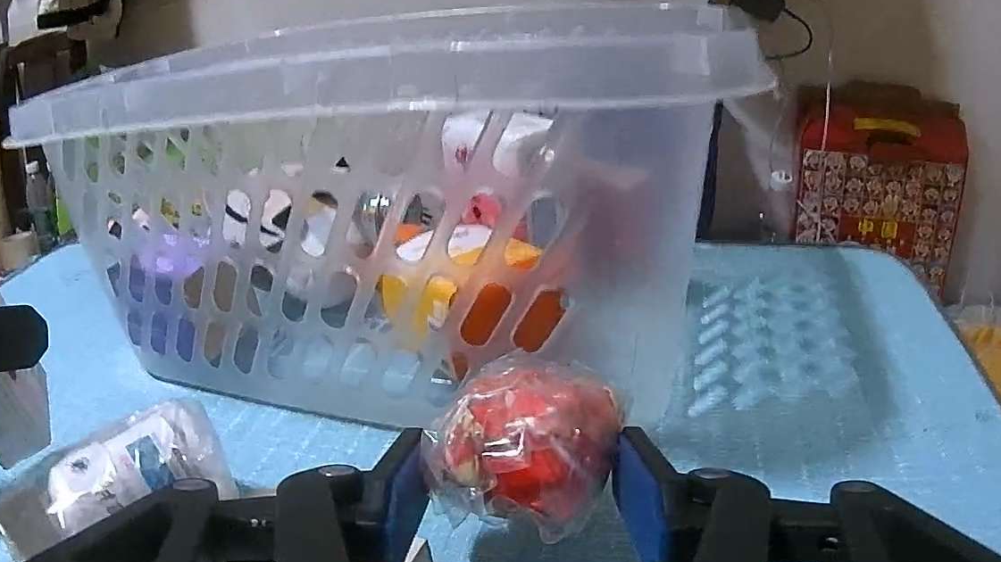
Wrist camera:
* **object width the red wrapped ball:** 3.5 cm
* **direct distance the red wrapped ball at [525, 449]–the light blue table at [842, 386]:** 15.8 cm
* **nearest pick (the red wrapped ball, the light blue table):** the red wrapped ball
